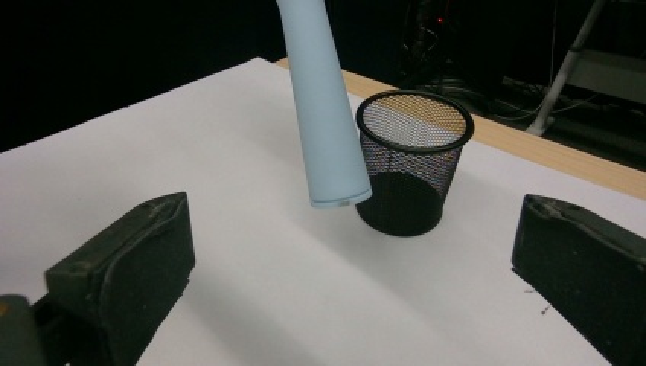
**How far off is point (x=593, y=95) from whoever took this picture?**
~163 cm

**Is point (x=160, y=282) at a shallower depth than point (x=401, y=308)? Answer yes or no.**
yes

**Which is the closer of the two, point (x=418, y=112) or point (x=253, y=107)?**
point (x=418, y=112)

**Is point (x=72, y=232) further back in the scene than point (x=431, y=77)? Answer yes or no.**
no

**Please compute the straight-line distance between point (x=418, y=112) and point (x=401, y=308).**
~17 cm

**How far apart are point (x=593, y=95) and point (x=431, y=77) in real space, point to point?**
~79 cm

